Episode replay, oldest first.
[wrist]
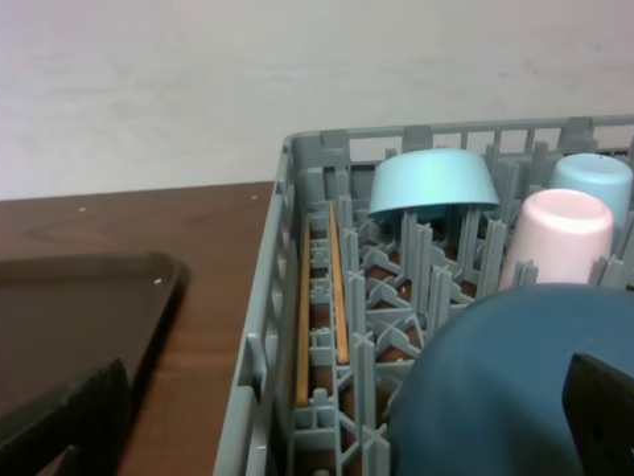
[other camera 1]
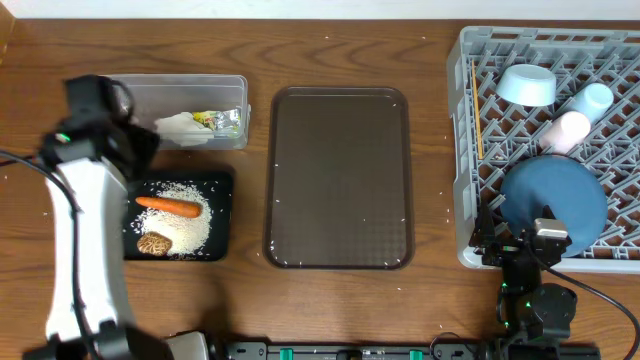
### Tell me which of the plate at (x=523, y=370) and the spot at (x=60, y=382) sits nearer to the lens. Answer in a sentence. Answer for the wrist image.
Of the plate at (x=523, y=370) and the spot at (x=60, y=382), the shallower in depth is the plate at (x=523, y=370).

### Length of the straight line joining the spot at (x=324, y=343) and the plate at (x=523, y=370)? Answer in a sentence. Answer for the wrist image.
A string stretched from the spot at (x=324, y=343) to the plate at (x=523, y=370) would measure 17.3 cm.

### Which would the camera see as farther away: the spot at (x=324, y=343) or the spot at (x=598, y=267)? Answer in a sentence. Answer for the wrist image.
Looking at the spot at (x=324, y=343) and the spot at (x=598, y=267), the one further back is the spot at (x=324, y=343).

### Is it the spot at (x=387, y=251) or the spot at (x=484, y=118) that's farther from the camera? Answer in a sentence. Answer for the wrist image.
Depth comparison of the spot at (x=387, y=251) and the spot at (x=484, y=118): the farther is the spot at (x=484, y=118).

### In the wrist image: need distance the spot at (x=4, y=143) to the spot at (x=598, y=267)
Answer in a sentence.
The direct distance between the spot at (x=4, y=143) and the spot at (x=598, y=267) works out to 68.8 cm.

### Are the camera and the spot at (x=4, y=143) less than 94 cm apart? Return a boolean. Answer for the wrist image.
true

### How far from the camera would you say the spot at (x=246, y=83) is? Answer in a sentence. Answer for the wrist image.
By my estimate, the spot at (x=246, y=83) is 54.9 cm from the camera.

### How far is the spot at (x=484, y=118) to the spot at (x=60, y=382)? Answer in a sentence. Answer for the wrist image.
The straight-line distance between the spot at (x=484, y=118) and the spot at (x=60, y=382) is 55.5 cm.

